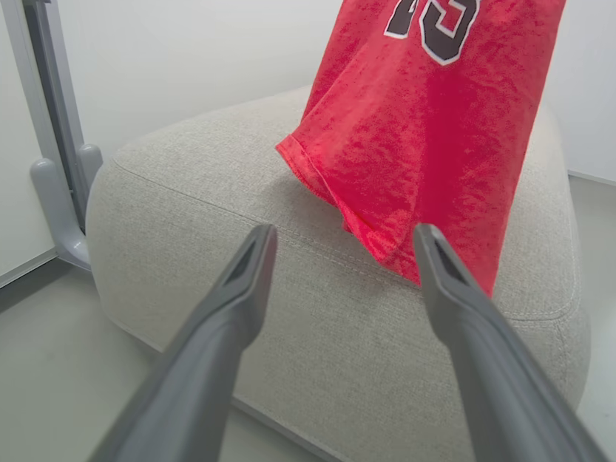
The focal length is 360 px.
**Question:** The hanging clothing seen at (431,117) is how far from the camera?
**Answer:** 0.217 m

**Question:** Depth estimate for pixel (250,386), please.
**Answer:** 0.399 m

**Question:** What's the depth of the seat seen at (217,197) in this frame?
**Answer:** 0.356 m

**Question:** Work out which of pixel (294,226) and pixel (487,162) is closer to the camera.
**Answer:** pixel (487,162)

**Question:** How far back is pixel (120,340) relative to pixel (427,351), as seen by the camera?
**Answer:** 0.367 m

**Question:** For this image, determine the depth of pixel (590,97).
**Answer:** 0.991 m

**Question:** Estimate depth: pixel (532,88).
**Answer:** 0.182 m

